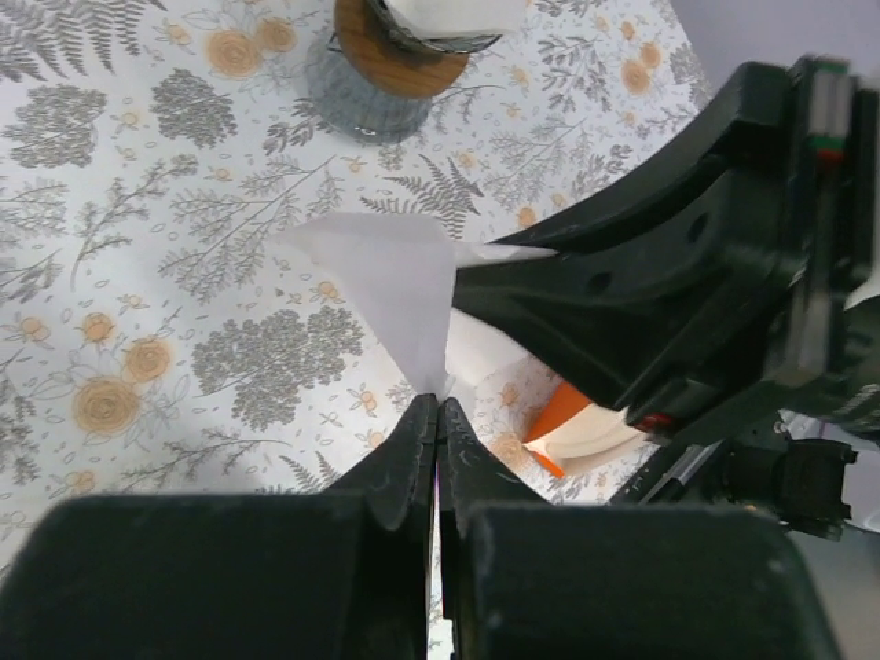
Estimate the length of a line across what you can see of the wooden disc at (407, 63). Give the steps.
Real span ≈ 8.7 cm
Endpoints: (335, 24), (450, 86)
Span in the image = √((450 − 335)² + (86 − 24)²) = 131 px
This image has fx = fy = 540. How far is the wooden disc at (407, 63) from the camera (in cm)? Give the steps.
Depth = focal length × real span ÷ span in the image = 540 × 8.7 ÷ 131 = 35.9 cm
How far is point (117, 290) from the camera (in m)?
0.380
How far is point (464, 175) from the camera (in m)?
0.502
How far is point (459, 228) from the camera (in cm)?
49.7
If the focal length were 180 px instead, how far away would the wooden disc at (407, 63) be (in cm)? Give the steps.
Depth = focal length × real span ÷ span in the image = 180 × 8.7 ÷ 131 = 12.0 cm
